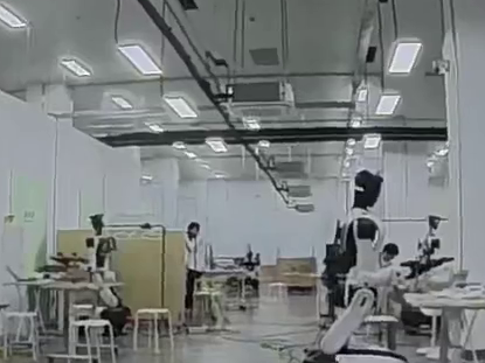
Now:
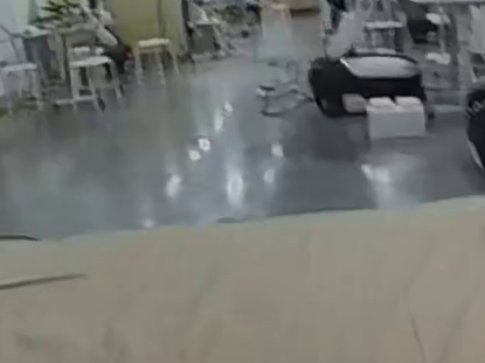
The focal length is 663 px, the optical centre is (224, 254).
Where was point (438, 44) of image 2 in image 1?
[430, 338]
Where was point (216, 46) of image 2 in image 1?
[213, 318]
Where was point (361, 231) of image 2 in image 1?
out of view
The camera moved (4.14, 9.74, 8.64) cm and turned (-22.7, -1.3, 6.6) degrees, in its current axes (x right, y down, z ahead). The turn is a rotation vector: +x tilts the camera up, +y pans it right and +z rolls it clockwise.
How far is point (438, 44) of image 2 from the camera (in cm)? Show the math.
Same point in image 1: (430, 338)
Lens distortion: too large to triangulate
Depth by eye: about 434.9 cm
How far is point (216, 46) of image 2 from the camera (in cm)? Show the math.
Same point in image 1: (213, 318)
Lens distortion: too large to triangulate
Depth by eye: about 709.2 cm
